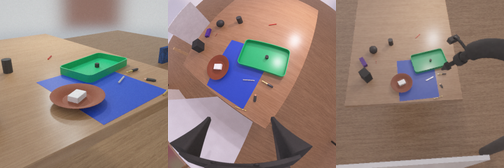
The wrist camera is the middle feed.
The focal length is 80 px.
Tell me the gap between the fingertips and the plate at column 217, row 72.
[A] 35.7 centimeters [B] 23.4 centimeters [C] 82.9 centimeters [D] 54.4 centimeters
[A]
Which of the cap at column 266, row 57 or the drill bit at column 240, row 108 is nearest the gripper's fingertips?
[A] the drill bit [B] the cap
[A]
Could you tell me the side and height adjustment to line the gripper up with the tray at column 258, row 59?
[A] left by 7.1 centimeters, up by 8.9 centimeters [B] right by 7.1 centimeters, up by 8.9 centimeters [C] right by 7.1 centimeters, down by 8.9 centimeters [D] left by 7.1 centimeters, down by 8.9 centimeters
[B]
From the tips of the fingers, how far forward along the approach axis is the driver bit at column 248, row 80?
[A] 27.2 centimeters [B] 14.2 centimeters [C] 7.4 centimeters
[A]
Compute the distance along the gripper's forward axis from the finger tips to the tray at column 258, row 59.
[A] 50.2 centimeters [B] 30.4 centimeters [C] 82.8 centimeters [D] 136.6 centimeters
[B]
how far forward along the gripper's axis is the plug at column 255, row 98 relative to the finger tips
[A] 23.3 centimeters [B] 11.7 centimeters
[A]
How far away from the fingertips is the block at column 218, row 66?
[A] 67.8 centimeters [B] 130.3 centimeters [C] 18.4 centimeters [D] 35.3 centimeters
[D]
